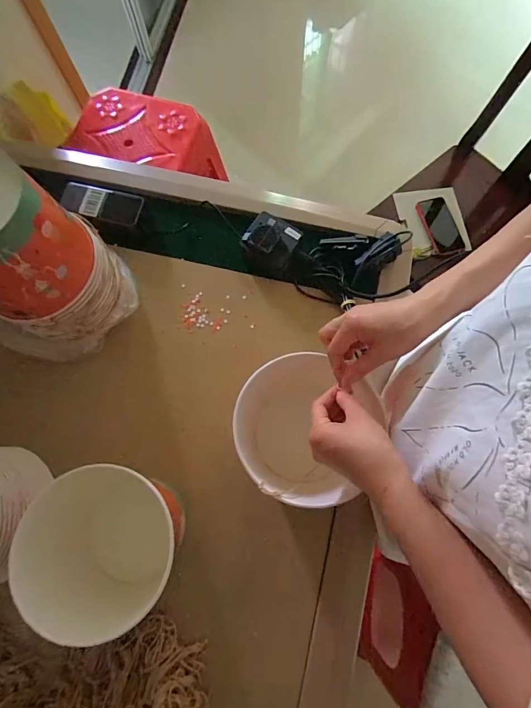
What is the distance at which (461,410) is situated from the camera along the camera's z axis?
30.3 cm

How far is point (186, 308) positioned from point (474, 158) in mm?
961

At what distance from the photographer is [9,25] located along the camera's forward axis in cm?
100.4

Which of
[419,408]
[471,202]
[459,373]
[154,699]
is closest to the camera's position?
[459,373]

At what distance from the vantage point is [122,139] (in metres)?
0.88

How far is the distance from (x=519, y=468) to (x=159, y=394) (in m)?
0.46

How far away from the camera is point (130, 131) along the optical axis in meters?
0.88

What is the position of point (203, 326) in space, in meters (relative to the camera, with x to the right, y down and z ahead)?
(-0.095, -0.041, 0.578)

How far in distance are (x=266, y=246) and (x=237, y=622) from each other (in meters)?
0.51

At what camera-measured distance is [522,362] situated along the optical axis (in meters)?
0.24

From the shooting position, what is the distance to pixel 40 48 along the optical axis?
107.1cm

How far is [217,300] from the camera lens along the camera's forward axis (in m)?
0.59

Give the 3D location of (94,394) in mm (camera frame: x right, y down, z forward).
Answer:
(-252, 60, 557)

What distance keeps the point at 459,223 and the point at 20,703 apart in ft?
3.96

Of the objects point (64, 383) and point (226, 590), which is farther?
point (64, 383)

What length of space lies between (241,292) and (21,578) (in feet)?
1.43

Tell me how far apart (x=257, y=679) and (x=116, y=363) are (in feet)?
1.47

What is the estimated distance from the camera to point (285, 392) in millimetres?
521

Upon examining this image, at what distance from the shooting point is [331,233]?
609 millimetres

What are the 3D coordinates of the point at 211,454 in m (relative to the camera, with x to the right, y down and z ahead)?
(-0.079, 0.145, 0.549)

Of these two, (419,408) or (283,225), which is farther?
(283,225)

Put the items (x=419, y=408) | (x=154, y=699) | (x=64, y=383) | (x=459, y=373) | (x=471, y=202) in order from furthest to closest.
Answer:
1. (x=471, y=202)
2. (x=64, y=383)
3. (x=154, y=699)
4. (x=419, y=408)
5. (x=459, y=373)

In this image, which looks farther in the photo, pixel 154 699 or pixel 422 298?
pixel 154 699
